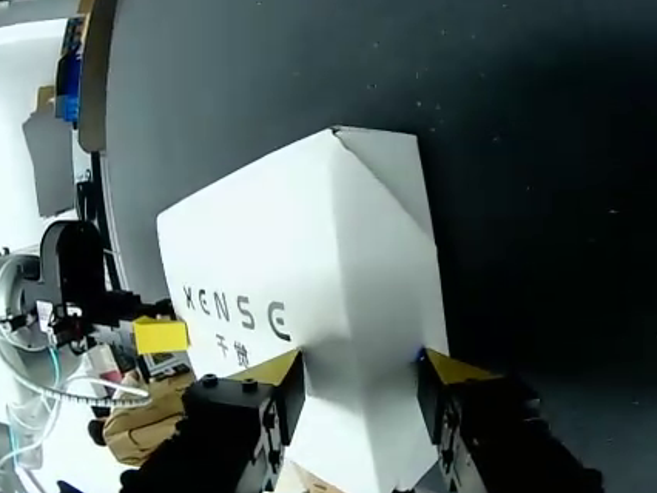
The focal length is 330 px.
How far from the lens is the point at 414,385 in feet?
0.337

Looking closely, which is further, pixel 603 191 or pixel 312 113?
pixel 312 113

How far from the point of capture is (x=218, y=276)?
0.492 ft

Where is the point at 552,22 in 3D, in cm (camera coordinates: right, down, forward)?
(6.9, -7.2, 6.6)

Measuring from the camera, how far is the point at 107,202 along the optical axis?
1098 millimetres

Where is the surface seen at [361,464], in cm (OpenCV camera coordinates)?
(1.0, 8.0, 9.9)

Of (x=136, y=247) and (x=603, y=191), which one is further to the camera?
(x=136, y=247)

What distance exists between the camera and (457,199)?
0.347ft

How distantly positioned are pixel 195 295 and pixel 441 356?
5.74 inches

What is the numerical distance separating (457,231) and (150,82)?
38.7cm

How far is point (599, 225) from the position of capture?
0.239 feet

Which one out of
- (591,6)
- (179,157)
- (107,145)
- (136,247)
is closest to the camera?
(591,6)

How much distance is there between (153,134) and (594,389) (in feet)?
1.372

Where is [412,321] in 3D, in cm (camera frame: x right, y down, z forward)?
(2.7, 2.5, 10.2)

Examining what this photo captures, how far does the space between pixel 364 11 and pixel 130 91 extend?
1.491ft

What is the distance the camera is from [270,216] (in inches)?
4.31

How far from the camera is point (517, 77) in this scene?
0.081 m

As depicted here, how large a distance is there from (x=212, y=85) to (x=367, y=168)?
0.178 m

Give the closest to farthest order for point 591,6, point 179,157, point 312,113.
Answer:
point 591,6 < point 312,113 < point 179,157

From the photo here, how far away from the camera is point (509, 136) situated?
0.088 m

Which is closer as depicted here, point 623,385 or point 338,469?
point 623,385

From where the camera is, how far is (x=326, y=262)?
9.3cm

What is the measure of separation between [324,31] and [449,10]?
0.207 feet
